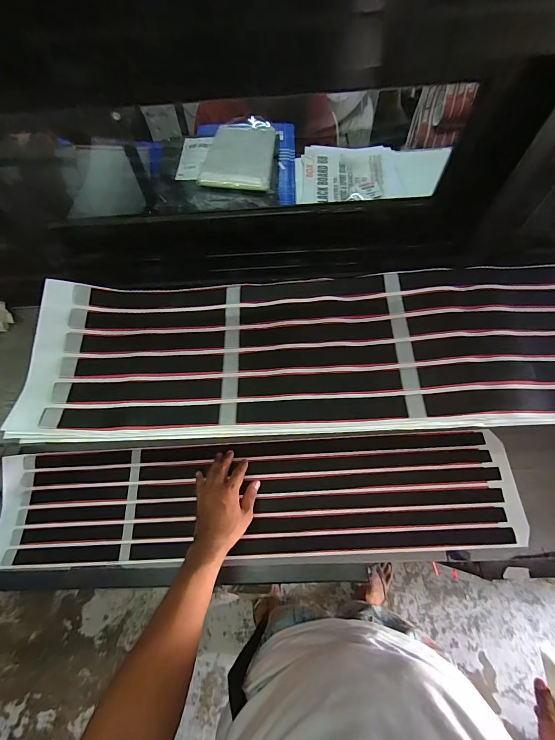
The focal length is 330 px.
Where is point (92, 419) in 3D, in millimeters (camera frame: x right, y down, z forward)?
(-225, 60, 395)

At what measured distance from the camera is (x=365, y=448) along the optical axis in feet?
2.294

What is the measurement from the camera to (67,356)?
0.423 meters

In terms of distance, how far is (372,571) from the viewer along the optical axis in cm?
121.3

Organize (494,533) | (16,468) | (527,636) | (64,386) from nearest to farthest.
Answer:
(64,386) < (494,533) < (16,468) < (527,636)

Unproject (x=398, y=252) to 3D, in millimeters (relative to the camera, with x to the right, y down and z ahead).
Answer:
(174, -169, 468)

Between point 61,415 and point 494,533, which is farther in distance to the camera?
point 494,533

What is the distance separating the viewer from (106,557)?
0.604 m

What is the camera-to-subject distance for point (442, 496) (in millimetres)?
631

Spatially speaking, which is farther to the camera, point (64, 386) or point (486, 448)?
point (486, 448)

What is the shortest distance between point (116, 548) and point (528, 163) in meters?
0.821

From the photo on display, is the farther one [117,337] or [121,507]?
[121,507]

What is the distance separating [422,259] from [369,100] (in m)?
0.651

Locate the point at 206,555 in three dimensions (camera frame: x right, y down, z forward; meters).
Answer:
(-0.107, 0.281, 0.493)

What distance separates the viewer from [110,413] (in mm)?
398

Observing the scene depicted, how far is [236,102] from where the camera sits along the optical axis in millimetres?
880

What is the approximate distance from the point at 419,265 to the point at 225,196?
28.7 centimetres

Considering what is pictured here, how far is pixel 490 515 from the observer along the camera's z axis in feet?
1.973

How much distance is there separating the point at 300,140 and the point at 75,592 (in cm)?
177.8

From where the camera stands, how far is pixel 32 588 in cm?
129.1

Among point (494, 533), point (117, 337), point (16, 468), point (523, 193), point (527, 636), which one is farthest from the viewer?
point (527, 636)

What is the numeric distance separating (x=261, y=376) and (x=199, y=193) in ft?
0.871

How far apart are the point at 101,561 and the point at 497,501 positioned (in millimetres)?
745
